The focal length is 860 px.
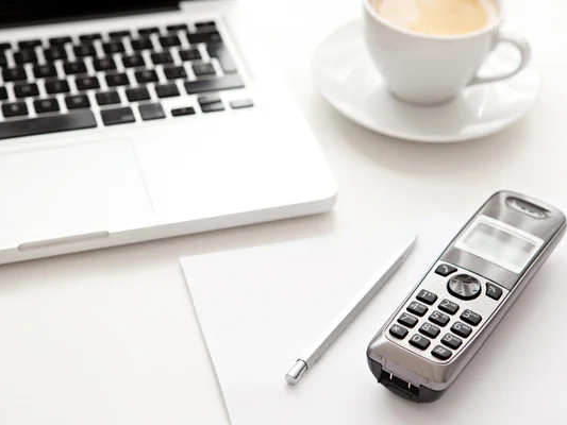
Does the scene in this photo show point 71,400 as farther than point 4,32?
No

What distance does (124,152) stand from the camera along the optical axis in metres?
0.57

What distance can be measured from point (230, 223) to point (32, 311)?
5.1 inches

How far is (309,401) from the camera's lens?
17.7 inches

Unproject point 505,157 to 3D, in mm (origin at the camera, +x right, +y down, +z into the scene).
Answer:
(161, -40, 622)

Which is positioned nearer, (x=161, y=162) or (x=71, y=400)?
(x=71, y=400)

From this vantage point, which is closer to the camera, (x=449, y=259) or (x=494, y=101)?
(x=449, y=259)

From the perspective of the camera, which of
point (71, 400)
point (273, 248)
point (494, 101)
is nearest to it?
point (71, 400)

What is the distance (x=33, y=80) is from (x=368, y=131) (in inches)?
9.6

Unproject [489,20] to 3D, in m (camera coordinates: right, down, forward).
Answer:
(0.15, -0.14, 0.61)

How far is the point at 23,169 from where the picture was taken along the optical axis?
0.55 metres

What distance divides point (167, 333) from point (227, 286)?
48mm

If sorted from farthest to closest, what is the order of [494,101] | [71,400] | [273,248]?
[494,101], [273,248], [71,400]

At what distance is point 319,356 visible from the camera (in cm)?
47

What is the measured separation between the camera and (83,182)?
21.5 inches

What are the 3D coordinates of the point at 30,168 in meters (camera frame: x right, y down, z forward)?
(-0.16, -0.03, 0.55)

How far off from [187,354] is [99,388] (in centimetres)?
5

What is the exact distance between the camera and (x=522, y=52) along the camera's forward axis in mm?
610

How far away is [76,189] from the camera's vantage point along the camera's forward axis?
21.2 inches

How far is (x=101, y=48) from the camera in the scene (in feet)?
2.12

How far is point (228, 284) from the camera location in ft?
1.68

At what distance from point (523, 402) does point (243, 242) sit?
193mm

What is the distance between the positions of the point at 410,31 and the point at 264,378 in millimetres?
264
